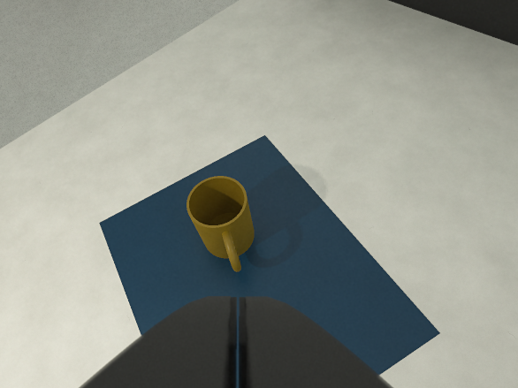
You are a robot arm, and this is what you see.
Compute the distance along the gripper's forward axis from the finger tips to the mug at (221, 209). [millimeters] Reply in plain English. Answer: Ignoring sideways offset, the mug at (221, 209) is ahead of the fingertips along the tool axis by 346 mm.
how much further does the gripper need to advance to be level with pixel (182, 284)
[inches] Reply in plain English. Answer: To be level with pixel (182, 284), the gripper must still advance 11.8 in.
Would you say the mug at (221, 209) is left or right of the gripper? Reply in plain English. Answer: Measured against the claw, the mug at (221, 209) lies left.
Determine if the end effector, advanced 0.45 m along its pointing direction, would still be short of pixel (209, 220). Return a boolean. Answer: False
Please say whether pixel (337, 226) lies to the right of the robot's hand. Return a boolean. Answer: True
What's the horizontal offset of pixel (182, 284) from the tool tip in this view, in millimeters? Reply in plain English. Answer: The lateral offset of pixel (182, 284) from the gripper fingertips is 72 mm left.
